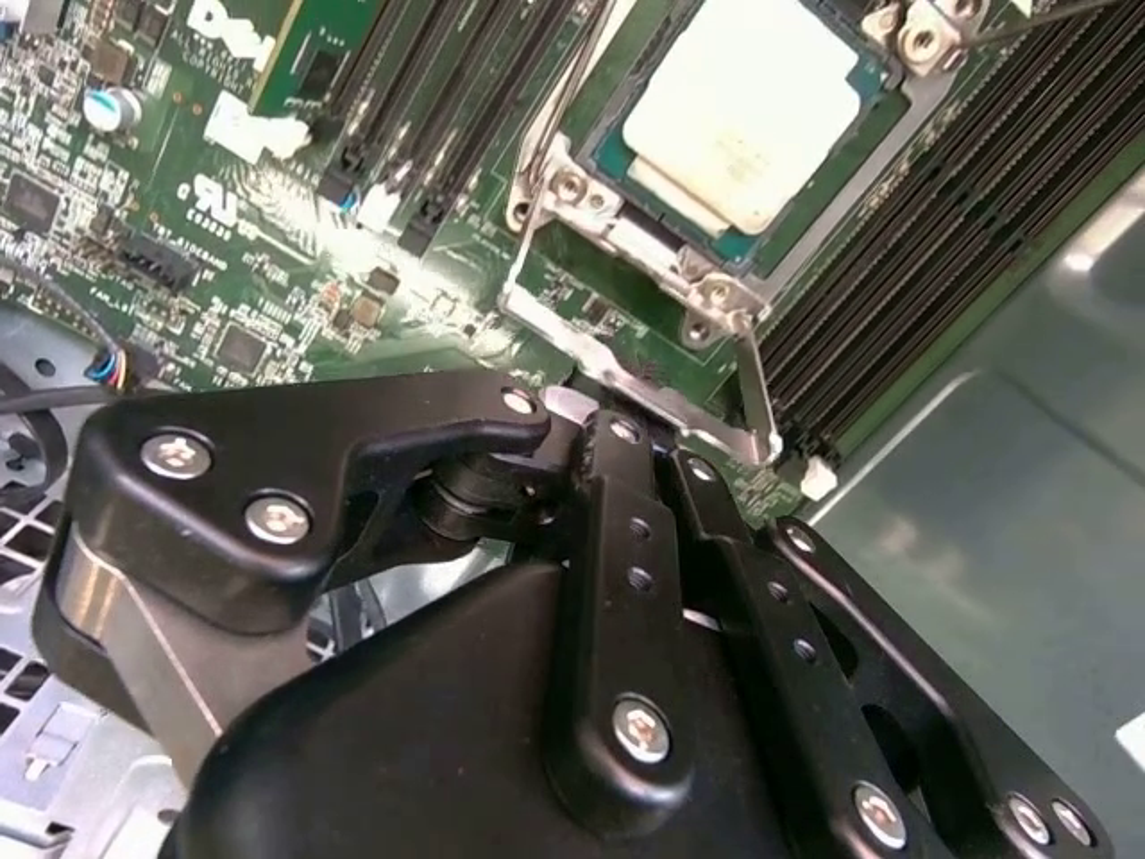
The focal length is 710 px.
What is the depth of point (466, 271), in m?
0.18
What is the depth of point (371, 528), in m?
0.10
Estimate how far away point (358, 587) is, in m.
0.18
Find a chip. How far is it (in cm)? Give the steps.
Location: (240, 353)
Edges: (220, 340), (260, 360)
Size in the image = sqrt((260 - 220)^2 + (360 - 340)^2) = 45 px
True size ≈ 1.2 cm
Distance from the camera = focal length * true size / size in the image = 710 * 1.2 / 45 = 18.9 cm
